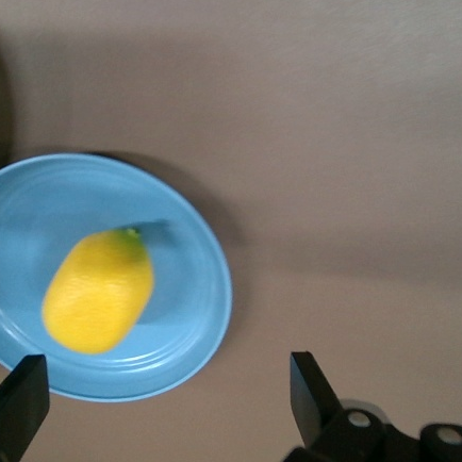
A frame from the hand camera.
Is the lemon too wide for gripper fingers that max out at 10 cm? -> no
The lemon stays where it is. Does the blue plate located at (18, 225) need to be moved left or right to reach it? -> right
